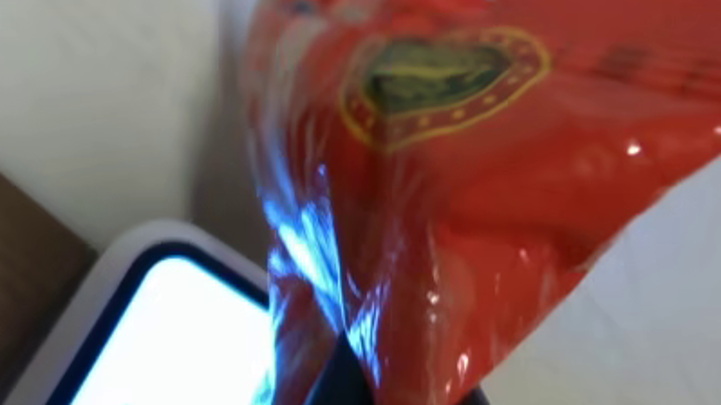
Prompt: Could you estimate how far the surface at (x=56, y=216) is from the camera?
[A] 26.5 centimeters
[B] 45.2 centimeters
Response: A

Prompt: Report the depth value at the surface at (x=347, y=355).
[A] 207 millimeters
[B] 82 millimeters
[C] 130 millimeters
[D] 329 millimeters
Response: B

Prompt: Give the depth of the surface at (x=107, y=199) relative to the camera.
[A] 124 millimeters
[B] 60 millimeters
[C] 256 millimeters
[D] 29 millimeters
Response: C

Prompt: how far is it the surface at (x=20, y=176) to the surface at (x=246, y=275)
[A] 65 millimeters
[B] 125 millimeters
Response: B

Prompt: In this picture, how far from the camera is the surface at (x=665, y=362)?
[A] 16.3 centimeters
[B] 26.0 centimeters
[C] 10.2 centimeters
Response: B

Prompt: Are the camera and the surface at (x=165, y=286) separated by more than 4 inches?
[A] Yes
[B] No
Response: A

